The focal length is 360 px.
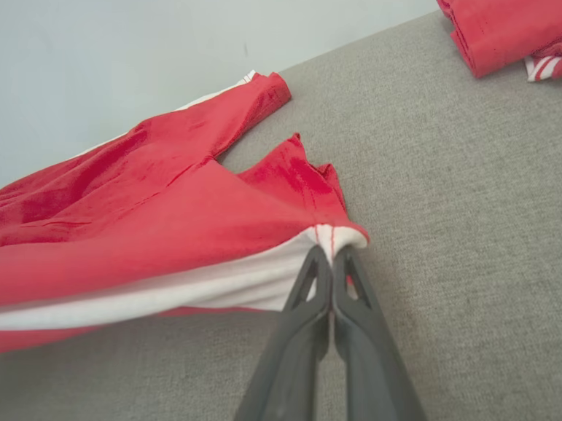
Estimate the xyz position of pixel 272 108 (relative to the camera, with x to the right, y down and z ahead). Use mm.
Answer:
(-6, -87, 323)

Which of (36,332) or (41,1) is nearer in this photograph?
(36,332)

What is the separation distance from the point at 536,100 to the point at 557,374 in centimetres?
15.6

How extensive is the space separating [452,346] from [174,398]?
131 mm

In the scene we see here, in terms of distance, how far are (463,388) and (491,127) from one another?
14.4cm

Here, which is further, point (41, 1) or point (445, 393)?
point (41, 1)

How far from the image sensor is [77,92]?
665mm

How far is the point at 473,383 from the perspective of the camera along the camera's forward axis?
0.373 feet

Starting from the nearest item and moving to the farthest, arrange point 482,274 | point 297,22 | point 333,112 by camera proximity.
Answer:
point 482,274, point 333,112, point 297,22

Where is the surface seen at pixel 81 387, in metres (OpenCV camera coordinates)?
(-0.109, 0.098, 0.206)

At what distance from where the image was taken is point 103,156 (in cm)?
36.3

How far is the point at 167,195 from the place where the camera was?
0.266m

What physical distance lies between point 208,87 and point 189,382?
1.756 ft

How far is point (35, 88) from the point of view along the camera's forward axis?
67.0 cm

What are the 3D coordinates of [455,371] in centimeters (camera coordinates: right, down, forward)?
(6.4, 6.0, 11.9)

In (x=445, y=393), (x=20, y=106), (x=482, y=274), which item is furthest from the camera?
(x=20, y=106)

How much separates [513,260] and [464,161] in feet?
0.217

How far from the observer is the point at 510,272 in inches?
5.19

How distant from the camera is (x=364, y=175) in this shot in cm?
20.8

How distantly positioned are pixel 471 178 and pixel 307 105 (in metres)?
0.168

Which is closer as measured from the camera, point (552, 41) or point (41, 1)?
point (552, 41)

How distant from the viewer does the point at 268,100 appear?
320 millimetres

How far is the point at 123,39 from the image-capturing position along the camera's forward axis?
0.600 metres
